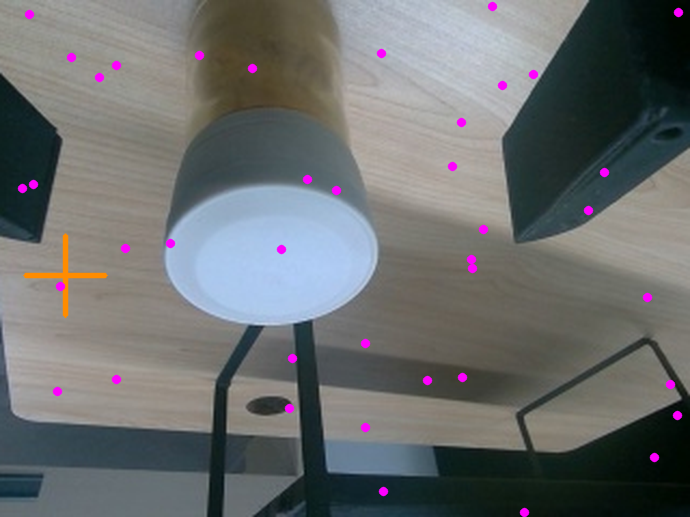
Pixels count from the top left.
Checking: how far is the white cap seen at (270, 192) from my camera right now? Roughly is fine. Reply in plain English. Depth: 0.15 m.
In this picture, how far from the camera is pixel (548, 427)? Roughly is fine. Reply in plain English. It's about 0.84 m away.
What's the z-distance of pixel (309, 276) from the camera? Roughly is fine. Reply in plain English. 0.18 m.
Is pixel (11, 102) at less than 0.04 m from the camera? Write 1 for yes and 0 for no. 0
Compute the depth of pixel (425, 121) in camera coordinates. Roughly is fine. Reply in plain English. 0.32 m or so.
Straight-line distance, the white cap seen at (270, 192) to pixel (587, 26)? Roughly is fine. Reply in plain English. About 0.10 m.
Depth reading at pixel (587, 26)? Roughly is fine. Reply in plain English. Depth: 0.07 m.
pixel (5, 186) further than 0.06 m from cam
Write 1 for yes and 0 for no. 1
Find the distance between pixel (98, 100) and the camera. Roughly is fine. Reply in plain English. Roughly 0.28 m.
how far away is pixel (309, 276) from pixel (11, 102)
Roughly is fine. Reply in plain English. I get 0.11 m.
